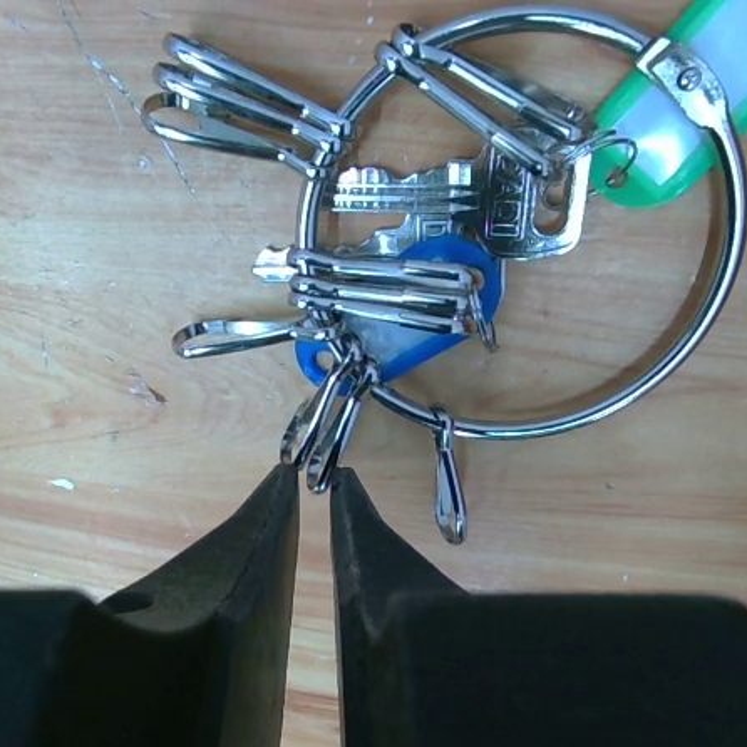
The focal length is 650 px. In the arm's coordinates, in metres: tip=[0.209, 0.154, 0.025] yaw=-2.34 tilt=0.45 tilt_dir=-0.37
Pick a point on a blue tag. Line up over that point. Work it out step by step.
Blue tag: at (401, 347)
Going straight down, the gripper lands at: (318, 471)
Error right in the picture ≈ 0.018 m
Error up in the picture ≈ 0.032 m
Picture right, in the arm's axes = (cos(yaw), sin(yaw)) = (cos(-2.34), sin(-2.34)) = (-0.696, -0.718)
Picture up, in the arm's axes = (-sin(yaw), cos(yaw)) = (0.718, -0.696)
Move = error right * picture right + error up * picture up = 0.018 * (-0.696, -0.718) + 0.032 * (0.718, -0.696) = (0.010, -0.035) m
Target = tip + move = (0.209, 0.154) + (0.010, -0.035) = (0.219, 0.119) m
Distance to move = sqrt(0.010^2 + (-0.035)^2) = 0.036 m
Lined up before the move (within 0.02 m)? 0.036 >= 0.02, so no
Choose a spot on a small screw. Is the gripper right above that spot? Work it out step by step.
Small screw: at (690, 76)
Going straight down, the gripper lands at: (318, 471)
Error right in the picture ≈ 0.064 m
Error up in the picture ≈ 0.085 m
Picture right, in the arm's axes = (cos(yaw), sin(yaw)) = (cos(-2.34), sin(-2.34)) = (-0.696, -0.718)
Picture up, in the arm's axes = (-sin(yaw), cos(yaw)) = (0.718, -0.696)
Move = error right * picture right + error up * picture up = 0.064 * (-0.696, -0.718) + 0.085 * (0.718, -0.696) = (0.016, -0.105) m
Target = tip + move = (0.209, 0.154) + (0.016, -0.105) = (0.225, 0.049) m
Distance to move = sqrt(0.016^2 + (-0.105)^2) = 0.106 m
Lined up (within 0.02 m)? 0.106 >= 0.02, so no
